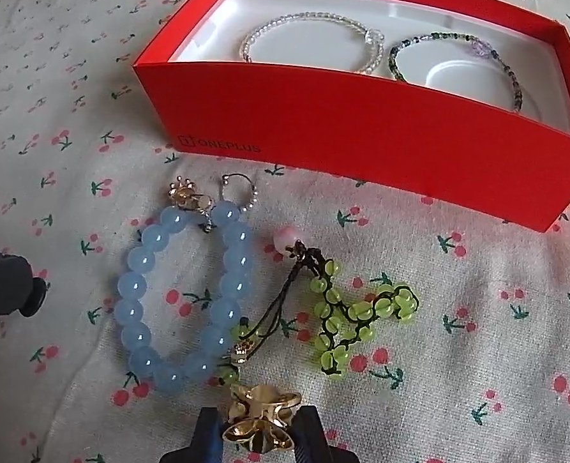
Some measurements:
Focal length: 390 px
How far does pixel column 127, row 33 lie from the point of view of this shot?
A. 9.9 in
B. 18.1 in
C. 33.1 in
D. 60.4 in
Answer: A.
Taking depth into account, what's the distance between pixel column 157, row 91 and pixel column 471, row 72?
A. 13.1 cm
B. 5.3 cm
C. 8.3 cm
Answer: A.
